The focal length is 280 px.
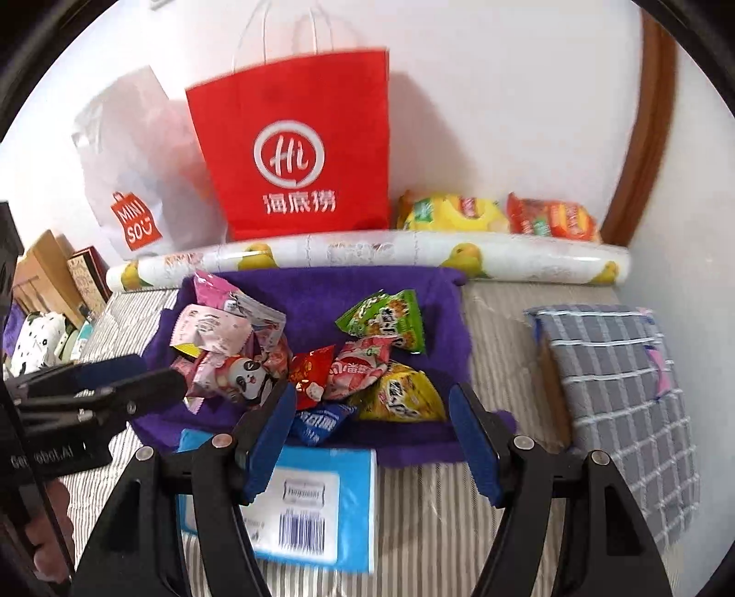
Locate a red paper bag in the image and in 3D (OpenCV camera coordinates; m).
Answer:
(299, 156), at (-0.083, -0.173, 0.272)

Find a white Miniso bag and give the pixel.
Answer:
(138, 184)

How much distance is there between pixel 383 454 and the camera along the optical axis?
191 mm

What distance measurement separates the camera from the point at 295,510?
14.3 centimetres

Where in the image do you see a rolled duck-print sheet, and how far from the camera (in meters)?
(368, 257), 0.316 meters

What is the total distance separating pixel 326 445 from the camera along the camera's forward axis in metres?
0.20

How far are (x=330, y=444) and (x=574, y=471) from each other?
0.621 ft

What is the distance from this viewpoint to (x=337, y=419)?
0.675 feet

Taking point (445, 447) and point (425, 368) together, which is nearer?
point (445, 447)

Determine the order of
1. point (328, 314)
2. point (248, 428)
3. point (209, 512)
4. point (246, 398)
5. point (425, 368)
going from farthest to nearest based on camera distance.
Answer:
point (328, 314), point (425, 368), point (246, 398), point (248, 428), point (209, 512)

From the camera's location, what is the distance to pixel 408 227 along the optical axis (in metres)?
0.36

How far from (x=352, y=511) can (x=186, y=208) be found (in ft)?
1.31

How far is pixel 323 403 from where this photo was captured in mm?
225

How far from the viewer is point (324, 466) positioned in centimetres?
16.3

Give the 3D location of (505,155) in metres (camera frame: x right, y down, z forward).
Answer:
(0.211, -0.252, 0.367)

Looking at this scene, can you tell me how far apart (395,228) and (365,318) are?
18.4cm

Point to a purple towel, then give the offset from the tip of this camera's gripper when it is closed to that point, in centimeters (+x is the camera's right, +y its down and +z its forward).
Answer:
[331,294], offset (-5.0, -5.7, 19.6)

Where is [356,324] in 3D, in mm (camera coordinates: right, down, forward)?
(-17, 12, 277)

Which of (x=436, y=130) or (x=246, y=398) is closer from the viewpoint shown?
(x=246, y=398)

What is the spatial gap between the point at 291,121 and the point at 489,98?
286 millimetres

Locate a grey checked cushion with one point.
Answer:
(616, 386)

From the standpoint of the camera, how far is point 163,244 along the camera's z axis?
32.1 centimetres
